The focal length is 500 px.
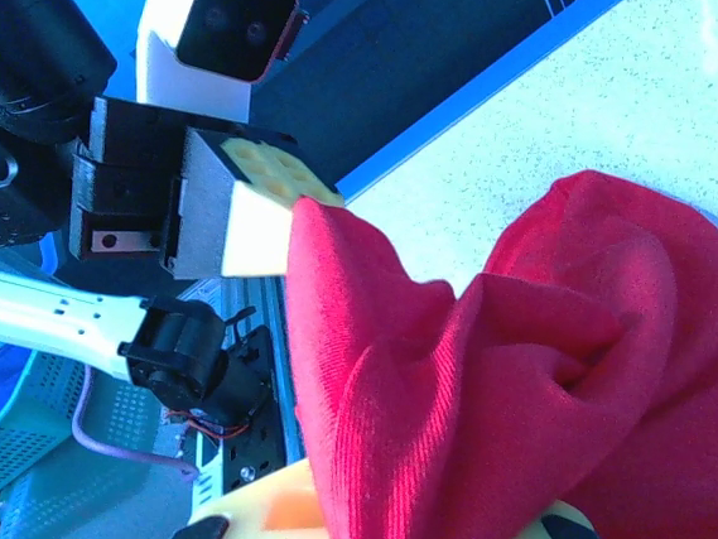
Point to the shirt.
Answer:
(539, 388)

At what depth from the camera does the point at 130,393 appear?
0.671m

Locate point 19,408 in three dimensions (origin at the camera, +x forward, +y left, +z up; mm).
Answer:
(638, 434, -178)

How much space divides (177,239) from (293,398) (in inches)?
13.43

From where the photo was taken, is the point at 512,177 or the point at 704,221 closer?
the point at 704,221

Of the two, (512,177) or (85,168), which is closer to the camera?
(85,168)

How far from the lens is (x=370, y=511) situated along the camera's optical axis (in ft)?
0.208

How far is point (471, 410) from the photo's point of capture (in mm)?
86

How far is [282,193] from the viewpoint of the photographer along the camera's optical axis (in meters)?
0.177

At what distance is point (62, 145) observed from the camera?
0.869ft

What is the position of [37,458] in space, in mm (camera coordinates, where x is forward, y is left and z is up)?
(703, 455, -268)

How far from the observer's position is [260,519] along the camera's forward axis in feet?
0.205

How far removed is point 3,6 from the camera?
0.208m

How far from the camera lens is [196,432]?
1.826 feet

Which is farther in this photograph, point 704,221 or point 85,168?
point 704,221

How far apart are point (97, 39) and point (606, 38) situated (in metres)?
0.545

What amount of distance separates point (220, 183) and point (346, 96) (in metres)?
0.557

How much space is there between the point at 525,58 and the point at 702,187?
35.4 centimetres
